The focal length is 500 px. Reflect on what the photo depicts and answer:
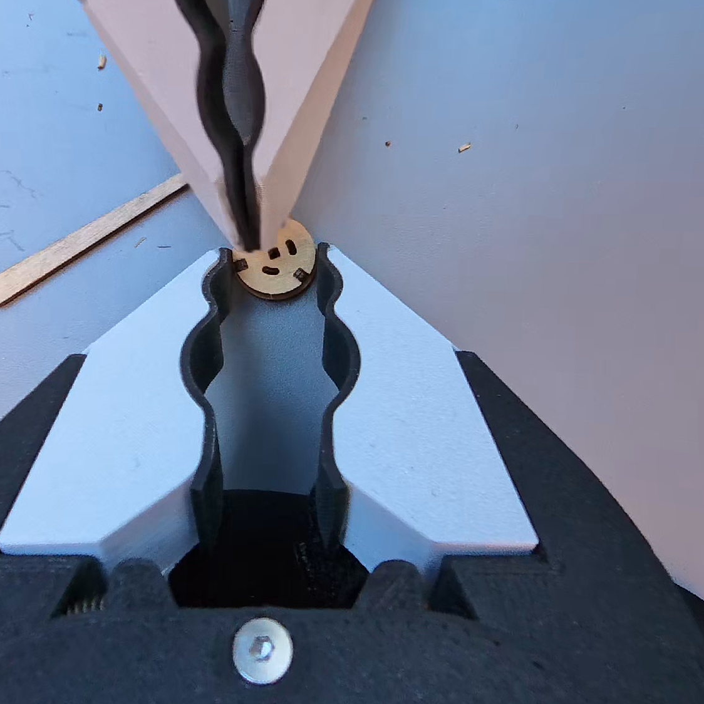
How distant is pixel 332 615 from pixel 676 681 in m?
0.04

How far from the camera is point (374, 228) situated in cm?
15.6

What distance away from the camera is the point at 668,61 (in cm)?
17.2

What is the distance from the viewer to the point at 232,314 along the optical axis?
0.487ft

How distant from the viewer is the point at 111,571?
0.06 meters

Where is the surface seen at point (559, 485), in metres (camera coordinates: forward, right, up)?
(0.078, 0.028, -0.018)

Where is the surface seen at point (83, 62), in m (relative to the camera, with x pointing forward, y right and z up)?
(0.148, -0.090, 0.097)

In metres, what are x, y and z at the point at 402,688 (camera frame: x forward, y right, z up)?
(0.052, 0.004, -0.031)

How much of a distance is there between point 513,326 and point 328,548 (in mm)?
83

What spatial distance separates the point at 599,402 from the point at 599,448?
1.3cm

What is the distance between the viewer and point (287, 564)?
0.14 m

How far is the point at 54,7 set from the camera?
0.15 meters

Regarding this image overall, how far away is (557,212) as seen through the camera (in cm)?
16.4

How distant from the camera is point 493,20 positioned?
16.6cm

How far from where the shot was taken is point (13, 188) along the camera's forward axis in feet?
0.47
